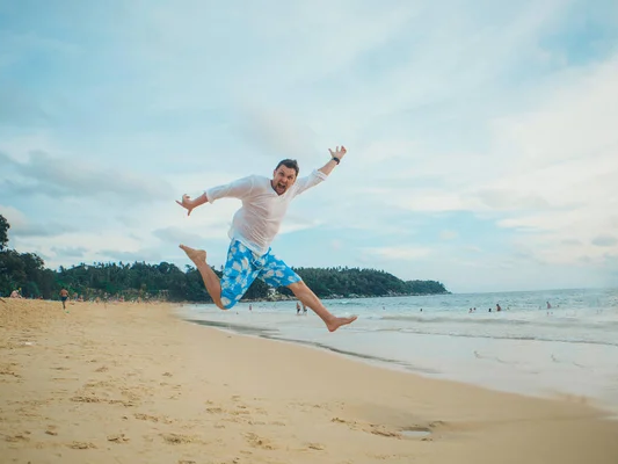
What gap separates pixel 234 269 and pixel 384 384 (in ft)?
14.0

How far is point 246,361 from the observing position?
968 centimetres

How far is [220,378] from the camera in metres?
7.10

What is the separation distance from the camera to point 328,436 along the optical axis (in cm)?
443

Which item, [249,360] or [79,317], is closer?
[249,360]

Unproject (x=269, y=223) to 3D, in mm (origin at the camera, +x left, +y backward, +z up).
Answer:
(373, -4309, 81)

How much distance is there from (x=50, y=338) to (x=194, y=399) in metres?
5.92

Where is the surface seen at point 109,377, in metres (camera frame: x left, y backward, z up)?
(2.55, -5.78, -1.86)

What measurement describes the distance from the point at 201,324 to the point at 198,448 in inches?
869

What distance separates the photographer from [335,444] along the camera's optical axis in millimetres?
4182

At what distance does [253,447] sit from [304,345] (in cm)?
969

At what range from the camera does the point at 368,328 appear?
19.9 meters

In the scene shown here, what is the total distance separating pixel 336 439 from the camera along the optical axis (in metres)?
4.39

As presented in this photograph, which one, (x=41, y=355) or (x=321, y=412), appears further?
(x=41, y=355)

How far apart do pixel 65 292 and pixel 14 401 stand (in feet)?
76.5

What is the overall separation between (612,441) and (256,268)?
3.95 metres

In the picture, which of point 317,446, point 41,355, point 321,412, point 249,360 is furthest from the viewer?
point 249,360

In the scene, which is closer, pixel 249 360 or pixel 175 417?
pixel 175 417

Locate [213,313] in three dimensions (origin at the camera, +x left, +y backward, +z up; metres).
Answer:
(9.44, -45.15, -8.11)

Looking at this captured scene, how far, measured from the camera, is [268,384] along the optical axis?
7.09m

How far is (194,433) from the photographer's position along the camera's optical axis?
3918 mm

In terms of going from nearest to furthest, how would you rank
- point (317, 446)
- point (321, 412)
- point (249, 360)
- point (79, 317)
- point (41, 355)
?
point (317, 446), point (321, 412), point (41, 355), point (249, 360), point (79, 317)

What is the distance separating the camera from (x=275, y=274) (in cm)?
451
